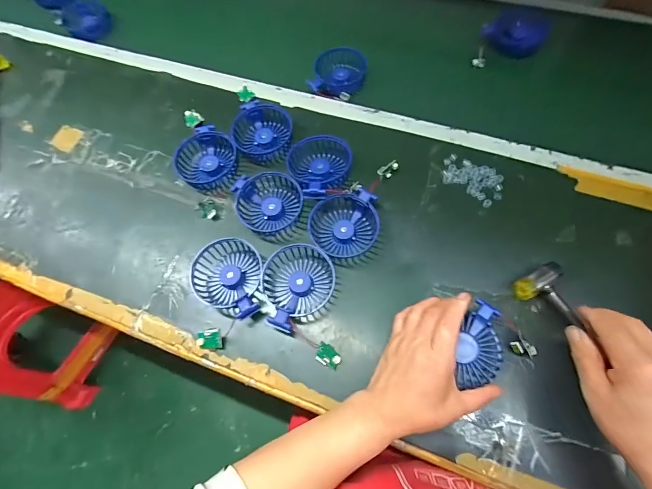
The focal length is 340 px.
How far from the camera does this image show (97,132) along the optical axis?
55.0cm

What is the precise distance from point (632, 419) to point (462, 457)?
15.4cm

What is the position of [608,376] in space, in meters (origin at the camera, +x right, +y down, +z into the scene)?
(0.254, 0.119, 0.306)

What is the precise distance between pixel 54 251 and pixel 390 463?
20.33 inches

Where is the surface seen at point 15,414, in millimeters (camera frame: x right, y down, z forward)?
(-923, 506, 1017)

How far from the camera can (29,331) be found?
1053 mm

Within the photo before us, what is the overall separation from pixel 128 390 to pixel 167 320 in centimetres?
82.0

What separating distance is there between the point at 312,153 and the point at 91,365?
93.6cm

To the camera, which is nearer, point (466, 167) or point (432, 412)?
point (432, 412)

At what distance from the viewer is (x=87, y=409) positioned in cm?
103.4

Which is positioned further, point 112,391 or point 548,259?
point 112,391

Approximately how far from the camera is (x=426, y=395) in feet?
1.08

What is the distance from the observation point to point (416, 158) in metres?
0.49

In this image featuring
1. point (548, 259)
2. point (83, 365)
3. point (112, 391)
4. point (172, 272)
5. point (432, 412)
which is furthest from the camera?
point (112, 391)

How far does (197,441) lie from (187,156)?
2.850 feet

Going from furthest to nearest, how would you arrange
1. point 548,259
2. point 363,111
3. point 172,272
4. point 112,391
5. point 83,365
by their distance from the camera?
point 112,391 → point 83,365 → point 363,111 → point 172,272 → point 548,259

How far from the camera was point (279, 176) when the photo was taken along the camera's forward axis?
0.48 meters

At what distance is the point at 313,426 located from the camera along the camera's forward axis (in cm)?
33.6

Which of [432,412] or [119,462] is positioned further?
[119,462]

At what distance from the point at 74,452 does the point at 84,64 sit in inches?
41.67

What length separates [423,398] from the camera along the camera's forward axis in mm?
330

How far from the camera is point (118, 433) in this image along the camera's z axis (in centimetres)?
101.2

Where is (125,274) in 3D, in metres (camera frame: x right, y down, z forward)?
(-0.270, 0.041, 0.461)
